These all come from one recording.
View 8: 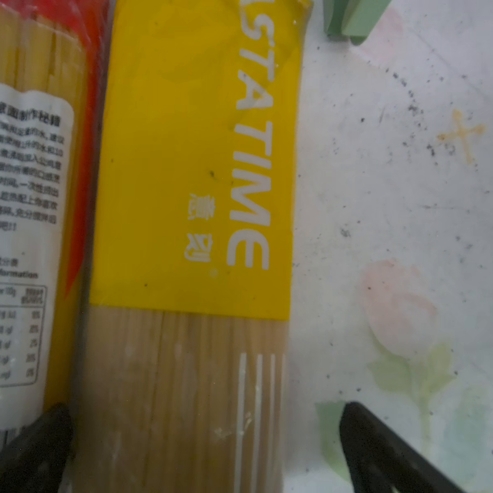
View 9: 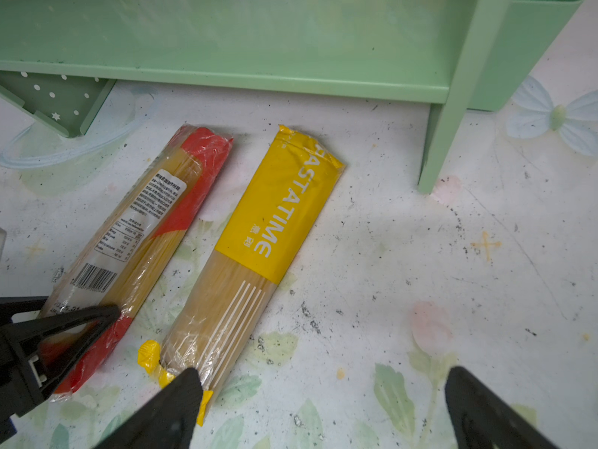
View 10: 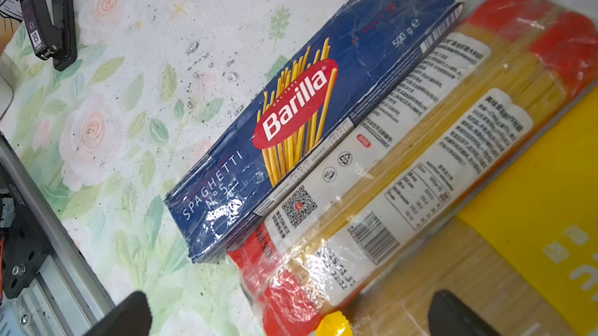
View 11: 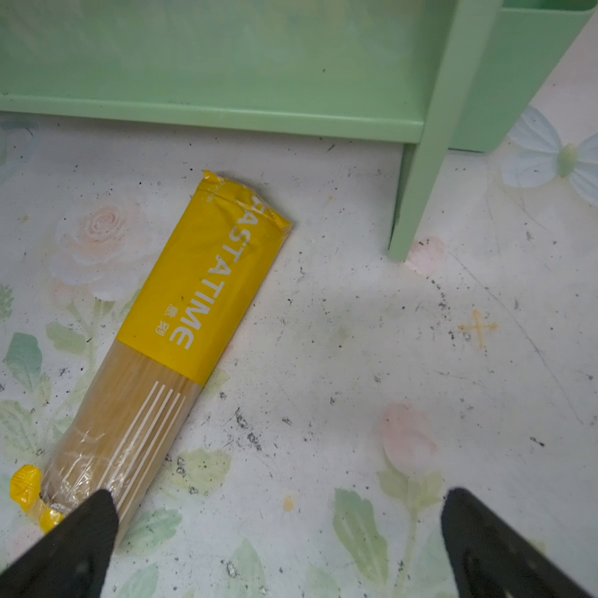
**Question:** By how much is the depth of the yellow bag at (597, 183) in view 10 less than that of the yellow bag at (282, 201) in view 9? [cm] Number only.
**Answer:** 9.8

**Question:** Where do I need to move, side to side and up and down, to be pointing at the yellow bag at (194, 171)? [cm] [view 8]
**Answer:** 0.3 to the left and 7.0 up

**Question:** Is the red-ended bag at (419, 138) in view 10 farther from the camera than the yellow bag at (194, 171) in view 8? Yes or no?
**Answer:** yes

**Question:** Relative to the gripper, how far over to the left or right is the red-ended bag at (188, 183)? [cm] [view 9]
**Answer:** 14.0 to the left

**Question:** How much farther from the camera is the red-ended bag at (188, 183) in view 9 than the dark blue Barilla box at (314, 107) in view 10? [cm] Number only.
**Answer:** 6.0

